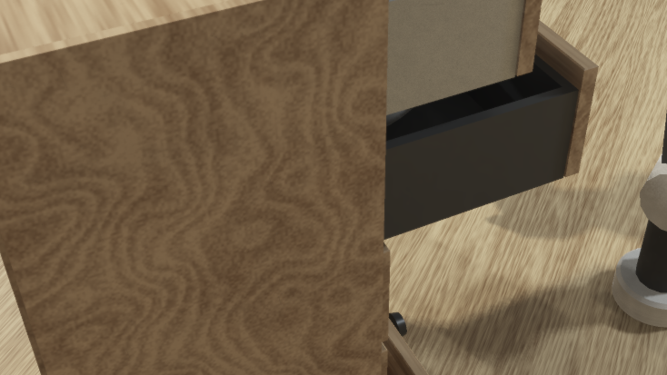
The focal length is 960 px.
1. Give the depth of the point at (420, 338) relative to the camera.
approx. 39.7 inches
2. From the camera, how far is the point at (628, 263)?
approx. 40.9 inches
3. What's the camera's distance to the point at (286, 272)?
approx. 24.1 inches
